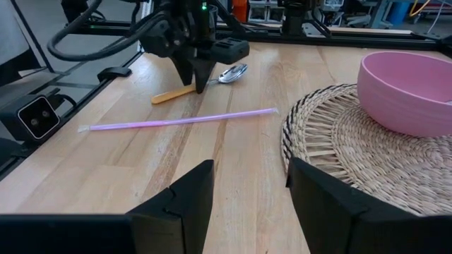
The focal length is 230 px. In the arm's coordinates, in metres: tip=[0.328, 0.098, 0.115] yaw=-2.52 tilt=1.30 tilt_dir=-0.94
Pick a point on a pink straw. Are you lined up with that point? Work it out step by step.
Pink straw: at (177, 122)
Going straight down, the gripper lands: below the picture
Gap right in the picture ≈ -0.086 m
Gap up in the picture ≈ 0.197 m
Picture right, in the arm's axes = (cos(yaw), sin(yaw)) = (cos(-2.52), sin(-2.52)) = (-0.813, -0.582)
Picture up, in the arm's axes = (-sin(yaw), cos(yaw)) = (0.582, -0.813)
Move = gap right · picture right + gap up · picture up = -0.086 · (-0.813, -0.582) + 0.197 · (0.582, -0.813) = (0.185, -0.110) m
New position = tip + move = (0.328, 0.098) + (0.185, -0.110) = (0.513, -0.012) m
Distance to move = √(0.185² + (-0.110)²) = 0.215 m
Lined up (within 0.02 m)? 0.215 ≥ 0.02, so no
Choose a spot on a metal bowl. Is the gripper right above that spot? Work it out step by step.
Metal bowl: at (233, 73)
Going straight down, the gripper lands: below the picture
Gap right in the picture ≈ -0.002 m
Gap up in the picture ≈ 0.329 m
Picture right, in the arm's axes = (cos(yaw), sin(yaw)) = (cos(-2.52), sin(-2.52)) = (-0.813, -0.582)
Picture up, in the arm's axes = (-sin(yaw), cos(yaw)) = (0.582, -0.813)
Move = gap right · picture right + gap up · picture up = -0.002 · (-0.813, -0.582) + 0.329 · (0.582, -0.813) = (0.193, -0.266) m
New position = tip + move = (0.328, 0.098) + (0.193, -0.266) = (0.521, -0.168) m
Distance to move = √(0.193² + (-0.266)²) = 0.329 m
Lined up (within 0.02 m)? 0.329 ≥ 0.02, so no
